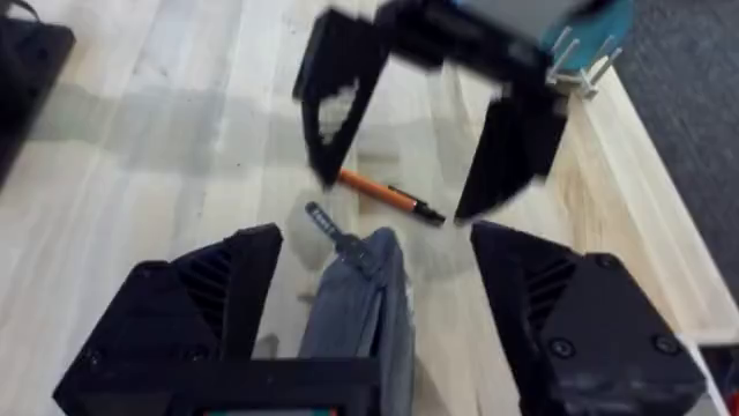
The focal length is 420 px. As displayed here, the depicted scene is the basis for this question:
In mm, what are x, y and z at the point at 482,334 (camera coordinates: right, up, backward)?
(92, -113, -360)

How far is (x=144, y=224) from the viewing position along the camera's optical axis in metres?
0.34

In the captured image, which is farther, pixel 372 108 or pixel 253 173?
pixel 372 108

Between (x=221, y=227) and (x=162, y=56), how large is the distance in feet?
0.71

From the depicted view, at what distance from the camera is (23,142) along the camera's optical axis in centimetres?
35.6

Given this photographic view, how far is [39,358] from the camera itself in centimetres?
28.0

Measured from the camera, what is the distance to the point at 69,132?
1.220 feet

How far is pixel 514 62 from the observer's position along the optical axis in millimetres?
241

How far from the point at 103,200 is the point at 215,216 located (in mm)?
89

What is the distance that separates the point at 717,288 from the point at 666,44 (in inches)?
112.84

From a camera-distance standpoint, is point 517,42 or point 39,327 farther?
point 39,327

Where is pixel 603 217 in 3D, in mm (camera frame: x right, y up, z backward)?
(253, -18, -467)

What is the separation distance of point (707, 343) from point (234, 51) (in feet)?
1.76

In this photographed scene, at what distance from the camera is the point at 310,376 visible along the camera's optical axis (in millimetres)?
97

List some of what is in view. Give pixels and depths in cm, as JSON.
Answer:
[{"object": "pen", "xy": [387, 193], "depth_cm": 40.5}, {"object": "bag", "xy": [359, 312], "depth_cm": 25.5}]

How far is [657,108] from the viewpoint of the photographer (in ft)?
7.33

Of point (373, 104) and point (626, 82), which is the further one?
point (626, 82)

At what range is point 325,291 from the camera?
0.31m
